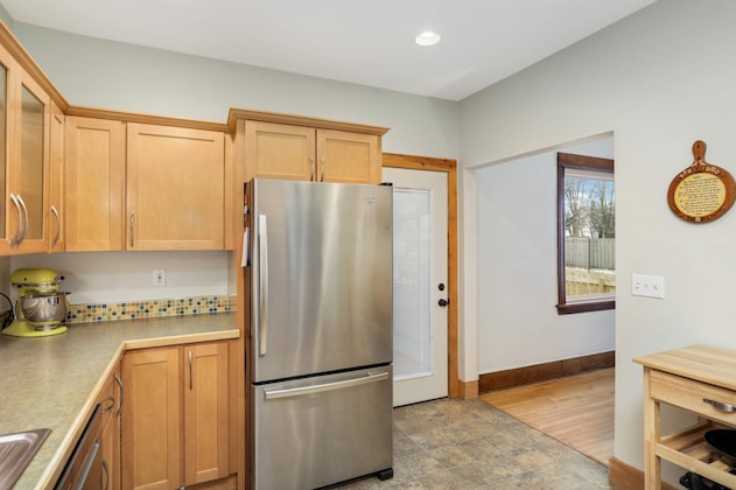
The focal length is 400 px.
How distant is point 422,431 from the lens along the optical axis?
2.93 meters

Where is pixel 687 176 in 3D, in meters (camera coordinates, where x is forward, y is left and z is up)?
(1.94, -1.56, 0.33)

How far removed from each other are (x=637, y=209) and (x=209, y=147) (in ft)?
8.19

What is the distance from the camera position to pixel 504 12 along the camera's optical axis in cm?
220

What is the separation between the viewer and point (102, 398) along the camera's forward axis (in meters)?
1.54

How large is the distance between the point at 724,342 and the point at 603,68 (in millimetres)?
1604

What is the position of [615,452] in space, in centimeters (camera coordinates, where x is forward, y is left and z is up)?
(230, -143, -120)

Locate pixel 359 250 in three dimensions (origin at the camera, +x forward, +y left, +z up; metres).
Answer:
(2.29, 0.05, -0.03)

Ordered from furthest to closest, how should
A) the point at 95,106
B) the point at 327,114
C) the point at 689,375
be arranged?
1. the point at 327,114
2. the point at 95,106
3. the point at 689,375

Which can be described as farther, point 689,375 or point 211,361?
point 211,361

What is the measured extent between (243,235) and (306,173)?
1.69 ft

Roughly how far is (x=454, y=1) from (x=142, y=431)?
108 inches

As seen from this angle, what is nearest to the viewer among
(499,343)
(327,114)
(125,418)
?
(125,418)

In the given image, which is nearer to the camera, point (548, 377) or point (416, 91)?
point (416, 91)

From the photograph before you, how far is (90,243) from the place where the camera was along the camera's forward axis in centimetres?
223

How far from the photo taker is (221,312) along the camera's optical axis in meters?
2.77

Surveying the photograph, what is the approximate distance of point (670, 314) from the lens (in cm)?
204

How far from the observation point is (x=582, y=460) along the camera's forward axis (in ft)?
8.32

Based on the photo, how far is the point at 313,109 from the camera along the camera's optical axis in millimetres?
3029

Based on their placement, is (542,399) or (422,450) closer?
(422,450)

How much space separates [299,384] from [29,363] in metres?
1.18

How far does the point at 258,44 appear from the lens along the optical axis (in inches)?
101

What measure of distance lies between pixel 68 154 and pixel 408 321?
2593 mm
